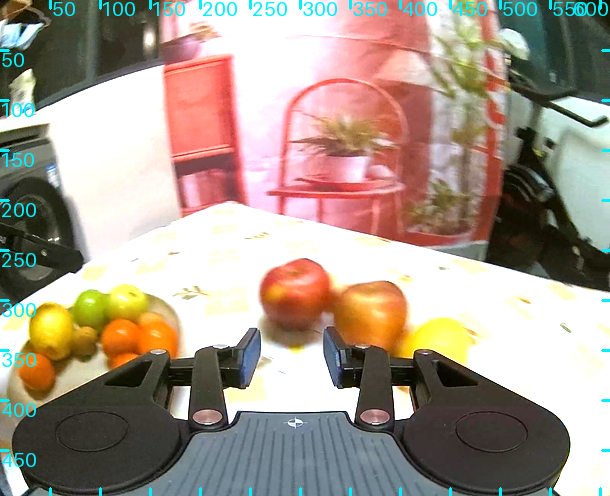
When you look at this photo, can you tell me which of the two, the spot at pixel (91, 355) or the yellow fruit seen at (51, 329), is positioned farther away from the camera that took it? the spot at pixel (91, 355)
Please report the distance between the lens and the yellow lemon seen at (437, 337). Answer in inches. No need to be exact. approximately 7 inches
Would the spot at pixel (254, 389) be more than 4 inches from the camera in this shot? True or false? true
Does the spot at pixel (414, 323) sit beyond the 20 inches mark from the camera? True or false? false
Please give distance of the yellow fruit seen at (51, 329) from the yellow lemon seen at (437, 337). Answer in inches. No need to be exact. approximately 12 inches
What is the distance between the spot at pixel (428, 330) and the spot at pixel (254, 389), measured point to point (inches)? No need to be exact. approximately 5 inches
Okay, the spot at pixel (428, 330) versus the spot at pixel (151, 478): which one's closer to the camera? the spot at pixel (151, 478)
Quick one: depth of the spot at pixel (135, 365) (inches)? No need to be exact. approximately 3 inches
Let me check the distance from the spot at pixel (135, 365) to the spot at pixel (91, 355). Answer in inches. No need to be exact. approximately 8 inches
